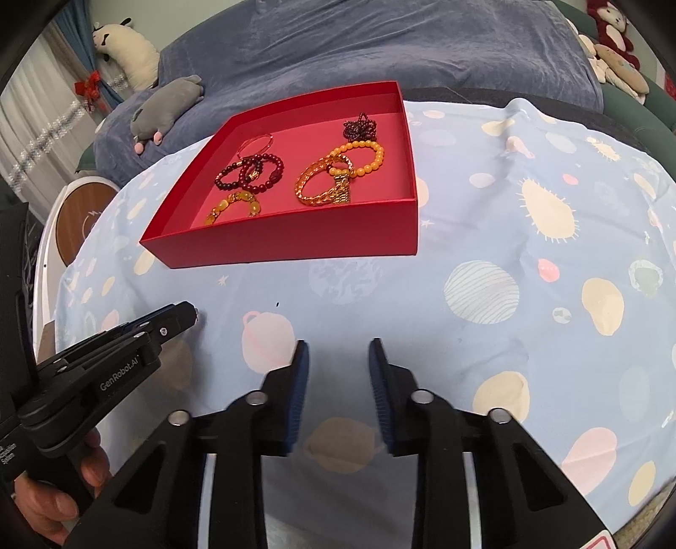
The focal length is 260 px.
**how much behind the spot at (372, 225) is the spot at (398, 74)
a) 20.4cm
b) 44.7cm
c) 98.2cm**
b

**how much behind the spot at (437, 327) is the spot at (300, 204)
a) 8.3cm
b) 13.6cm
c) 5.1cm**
a

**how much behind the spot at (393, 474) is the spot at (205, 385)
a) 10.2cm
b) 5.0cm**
b

